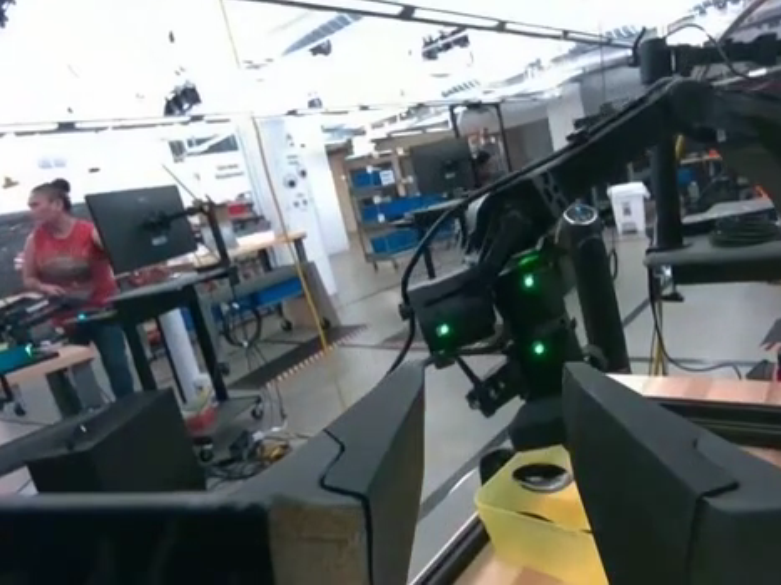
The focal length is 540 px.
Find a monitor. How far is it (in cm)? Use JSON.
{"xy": [137, 216], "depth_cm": 291.3}
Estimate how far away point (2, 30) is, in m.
3.855
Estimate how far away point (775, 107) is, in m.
0.435
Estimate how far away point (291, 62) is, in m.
5.357
